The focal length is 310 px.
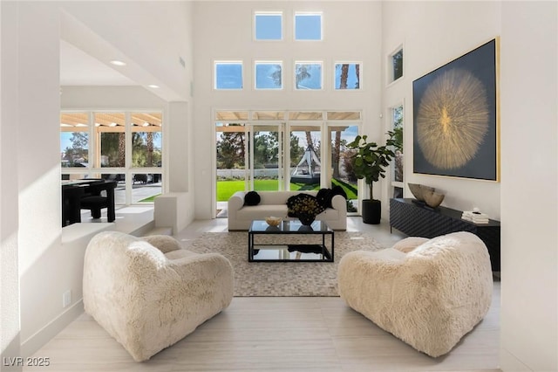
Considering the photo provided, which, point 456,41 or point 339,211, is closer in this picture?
point 456,41

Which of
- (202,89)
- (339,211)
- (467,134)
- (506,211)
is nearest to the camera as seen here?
(506,211)

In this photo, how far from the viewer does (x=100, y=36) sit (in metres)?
3.25

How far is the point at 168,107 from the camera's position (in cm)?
711

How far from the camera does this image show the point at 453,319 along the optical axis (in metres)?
2.14

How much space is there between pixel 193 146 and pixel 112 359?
5647mm

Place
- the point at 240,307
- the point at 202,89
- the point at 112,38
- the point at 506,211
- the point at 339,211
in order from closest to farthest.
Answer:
the point at 506,211 → the point at 240,307 → the point at 112,38 → the point at 339,211 → the point at 202,89

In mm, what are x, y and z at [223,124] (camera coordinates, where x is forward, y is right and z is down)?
(7543, -1333, -1480)

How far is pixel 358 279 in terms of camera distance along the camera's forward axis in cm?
264

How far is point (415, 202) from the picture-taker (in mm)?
5148

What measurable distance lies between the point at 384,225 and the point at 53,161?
5884 mm

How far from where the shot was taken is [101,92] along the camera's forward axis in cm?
776

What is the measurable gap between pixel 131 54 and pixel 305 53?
14.7 feet

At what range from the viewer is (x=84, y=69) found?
6219mm

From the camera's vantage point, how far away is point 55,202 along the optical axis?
2.48 meters

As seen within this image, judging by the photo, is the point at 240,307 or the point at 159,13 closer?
the point at 240,307

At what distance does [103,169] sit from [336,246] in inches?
250

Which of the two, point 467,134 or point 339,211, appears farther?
point 339,211

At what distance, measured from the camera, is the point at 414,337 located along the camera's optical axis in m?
2.17

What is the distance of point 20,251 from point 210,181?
5.35m

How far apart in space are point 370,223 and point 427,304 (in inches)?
189

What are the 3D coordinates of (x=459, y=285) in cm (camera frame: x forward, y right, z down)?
(219, 126, 70)

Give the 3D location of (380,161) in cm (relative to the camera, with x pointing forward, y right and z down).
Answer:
(668, 217, -51)
